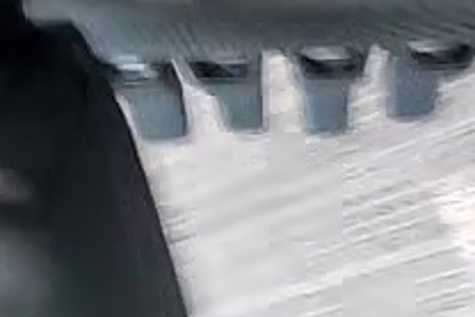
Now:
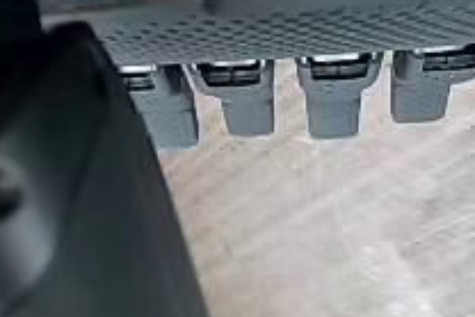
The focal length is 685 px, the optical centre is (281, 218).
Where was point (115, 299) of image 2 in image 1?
on the gripper
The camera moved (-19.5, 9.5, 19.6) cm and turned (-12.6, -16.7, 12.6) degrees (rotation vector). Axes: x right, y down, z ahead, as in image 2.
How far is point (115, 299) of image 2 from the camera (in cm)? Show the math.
Match in image 1: it moves with the camera, so can't triangulate
Estimated depth ≈ 6.4 cm
